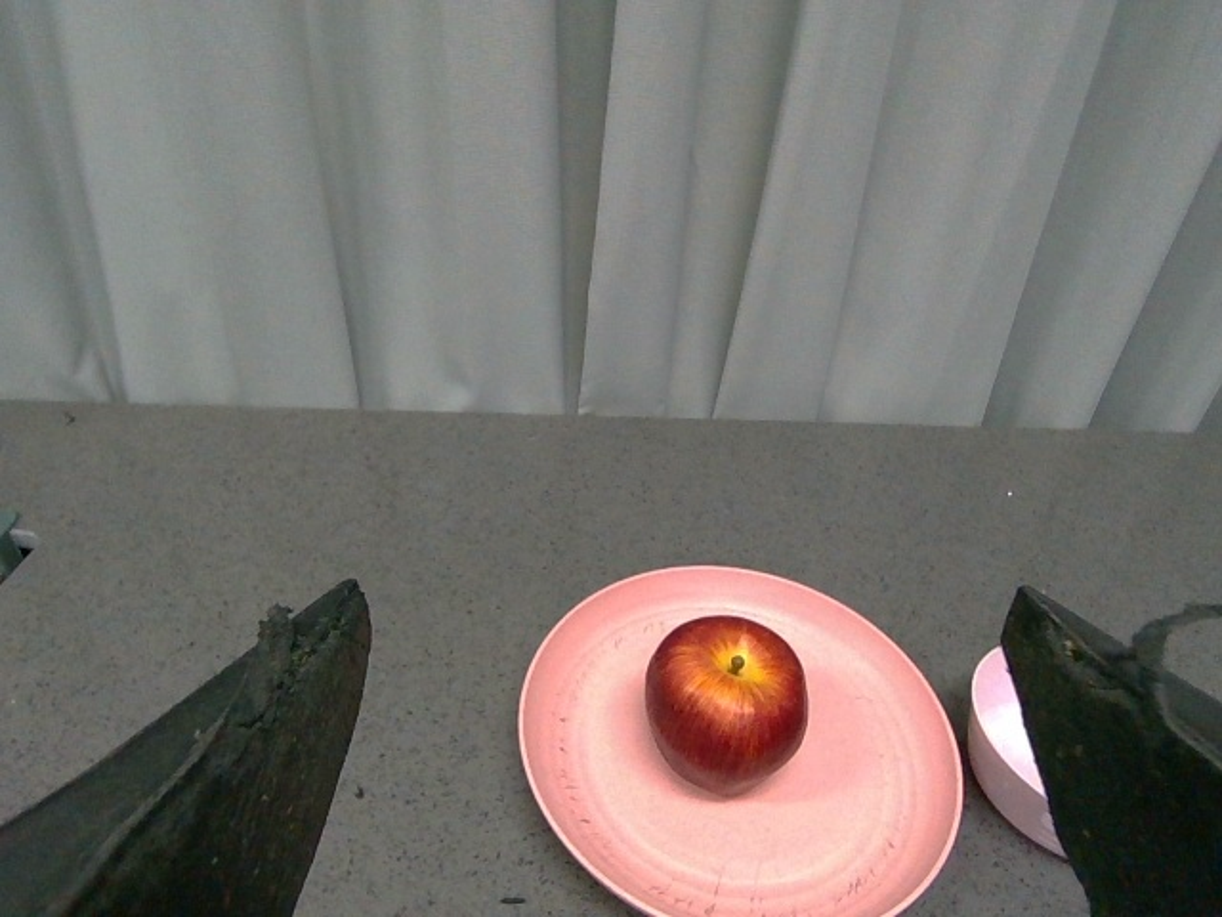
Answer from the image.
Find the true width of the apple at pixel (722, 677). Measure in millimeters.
approx. 77 millimeters
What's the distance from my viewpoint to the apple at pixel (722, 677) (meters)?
approx. 0.361 meters
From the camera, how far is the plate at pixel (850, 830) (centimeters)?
approx. 36.9 centimeters
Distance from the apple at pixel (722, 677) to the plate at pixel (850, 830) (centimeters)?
approx. 10.1 centimeters
